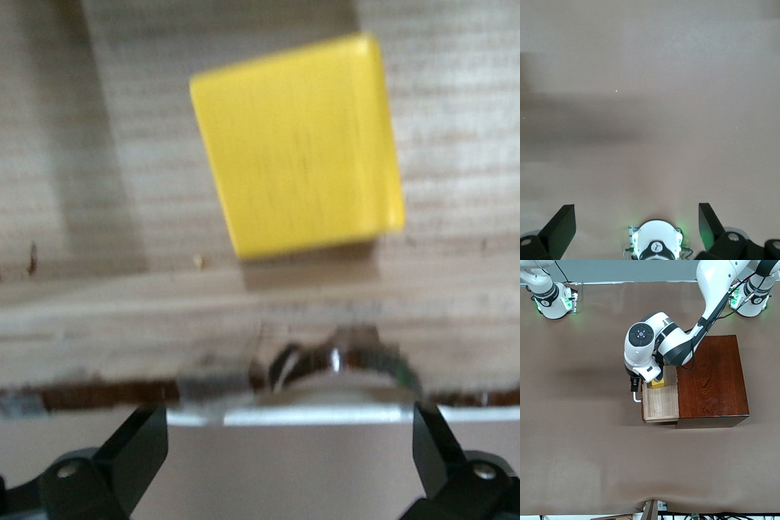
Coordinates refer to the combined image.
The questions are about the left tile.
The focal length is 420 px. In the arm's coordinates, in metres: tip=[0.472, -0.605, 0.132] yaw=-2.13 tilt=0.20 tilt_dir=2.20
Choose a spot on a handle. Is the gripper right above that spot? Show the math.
Handle: pixel (335, 412)
Spot straight below the gripper: (306, 346)
Offset right in the image ~ 0.020 m
Offset up in the image ~ 0.029 m (measured in the arm's xy plane; from this camera angle, the point appears below the landing spot)
Image right, in the arm's axes = (cos(yaw), sin(yaw)) = (cos(-2.13), sin(-2.13)) = (-0.531, -0.848)
Image up, in the arm's axes = (-sin(yaw), cos(yaw)) = (0.848, -0.531)
Move = offset right * image right + offset up * image up = 0.020 * (-0.531, -0.848) + 0.029 * (0.848, -0.531) = (0.014, -0.032) m
Target = tip + move = (0.472, -0.605) + (0.014, -0.032) = (0.486, -0.637) m
Distance to move = sqrt(0.014**2 + (-0.032)**2) = 0.035 m
Lined up (within 0.02 m)? 0.035 >= 0.02, so no
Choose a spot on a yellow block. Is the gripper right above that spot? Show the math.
Yellow block: pixel (297, 161)
Spot straight below the gripper: (306, 346)
Offset right in the image ~ 0.005 m (measured in the arm's xy plane; from this camera angle, the point appears left of the landing spot)
Offset up in the image ~ 0.099 m
Image right, in the arm's axes = (cos(yaw), sin(yaw)) = (cos(-2.13), sin(-2.13)) = (-0.531, -0.848)
Image up, in the arm's axes = (-sin(yaw), cos(yaw)) = (0.848, -0.531)
Move = offset right * image right + offset up * image up = 0.005 * (-0.531, -0.848) + 0.099 * (0.848, -0.531) = (0.081, -0.057) m
Target = tip + move = (0.472, -0.605) + (0.081, -0.057) = (0.553, -0.662) m
Distance to move = sqrt(0.081**2 + (-0.057)**2) = 0.099 m
Lined up (within 0.02 m)? 0.099 >= 0.02, so no
